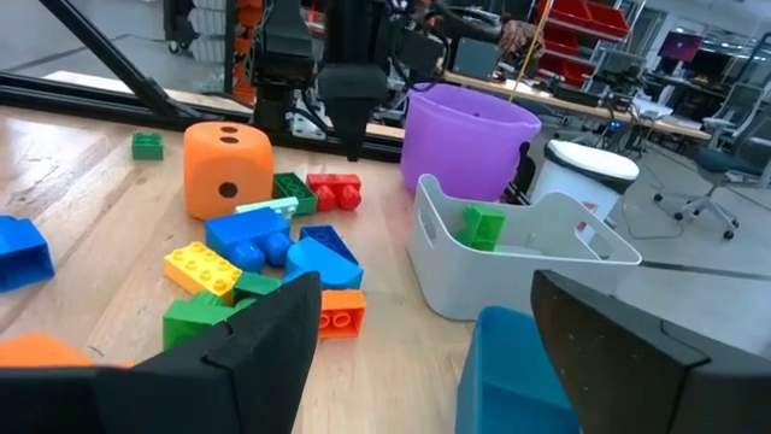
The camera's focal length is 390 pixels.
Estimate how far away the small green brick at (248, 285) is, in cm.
27.6
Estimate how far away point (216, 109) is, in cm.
59.7
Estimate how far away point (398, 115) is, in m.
2.21
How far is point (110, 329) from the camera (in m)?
0.26
